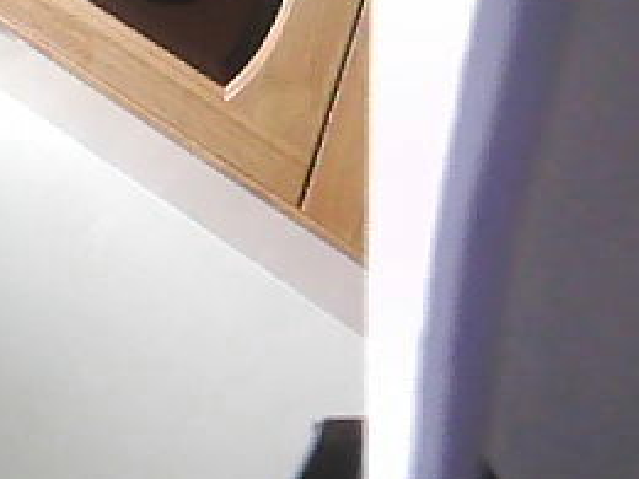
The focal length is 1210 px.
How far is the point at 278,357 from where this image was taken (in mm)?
1138

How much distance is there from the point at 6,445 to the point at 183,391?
378 millimetres

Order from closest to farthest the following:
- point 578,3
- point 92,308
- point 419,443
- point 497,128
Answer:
point 497,128, point 419,443, point 578,3, point 92,308

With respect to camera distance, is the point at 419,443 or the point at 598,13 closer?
the point at 419,443

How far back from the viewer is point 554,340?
368mm

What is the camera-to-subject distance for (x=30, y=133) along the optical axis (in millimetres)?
1175

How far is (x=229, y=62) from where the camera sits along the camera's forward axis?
3.219ft

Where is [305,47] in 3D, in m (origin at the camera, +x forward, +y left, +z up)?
(0.931, 0.010, 0.148)

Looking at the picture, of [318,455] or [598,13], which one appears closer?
[318,455]

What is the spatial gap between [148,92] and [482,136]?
0.98m

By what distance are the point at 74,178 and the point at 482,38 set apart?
3.647ft

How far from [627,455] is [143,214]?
0.82 meters

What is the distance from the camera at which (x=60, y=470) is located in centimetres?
148.7

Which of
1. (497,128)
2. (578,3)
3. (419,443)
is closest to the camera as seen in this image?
(497,128)

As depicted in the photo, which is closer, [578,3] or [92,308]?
[578,3]

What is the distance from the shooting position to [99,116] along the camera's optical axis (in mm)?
1121

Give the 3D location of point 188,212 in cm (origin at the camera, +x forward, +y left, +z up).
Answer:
(110.6, 11.8, 2.5)

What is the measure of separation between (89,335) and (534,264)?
3.225ft

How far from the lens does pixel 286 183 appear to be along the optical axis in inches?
40.06

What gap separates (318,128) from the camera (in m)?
0.97

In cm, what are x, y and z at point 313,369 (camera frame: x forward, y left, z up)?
(112.1, 0.5, -12.0)

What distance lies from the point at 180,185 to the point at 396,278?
101.2 cm

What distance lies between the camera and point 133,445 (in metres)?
1.36
